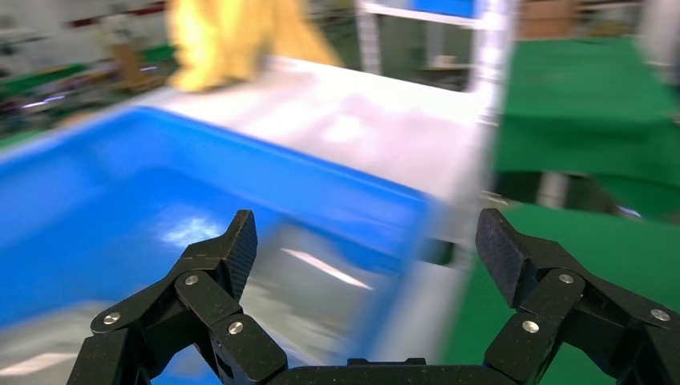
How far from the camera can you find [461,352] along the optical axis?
21.76 inches

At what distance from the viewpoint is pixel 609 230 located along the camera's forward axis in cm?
73.4

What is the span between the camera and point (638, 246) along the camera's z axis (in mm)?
684

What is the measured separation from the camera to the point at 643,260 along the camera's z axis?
25.80 inches

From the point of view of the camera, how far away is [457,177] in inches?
17.55

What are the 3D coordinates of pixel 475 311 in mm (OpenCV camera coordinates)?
(234, 200, 606)

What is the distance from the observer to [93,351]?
0.267 ft

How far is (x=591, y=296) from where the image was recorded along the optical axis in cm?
10.3

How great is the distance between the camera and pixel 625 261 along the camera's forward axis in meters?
0.661

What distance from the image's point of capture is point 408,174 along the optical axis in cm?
46.7
